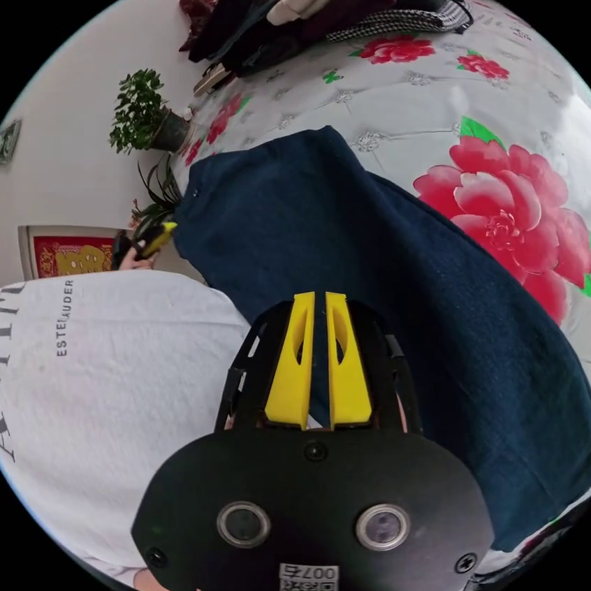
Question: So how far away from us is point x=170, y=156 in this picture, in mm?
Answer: 850 mm

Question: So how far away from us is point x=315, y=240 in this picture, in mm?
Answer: 218 mm

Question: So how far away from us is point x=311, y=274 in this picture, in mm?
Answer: 216 mm

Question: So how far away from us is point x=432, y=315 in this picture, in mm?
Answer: 141 mm

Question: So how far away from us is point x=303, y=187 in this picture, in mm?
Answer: 229 mm

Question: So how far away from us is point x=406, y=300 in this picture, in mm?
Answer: 159 mm

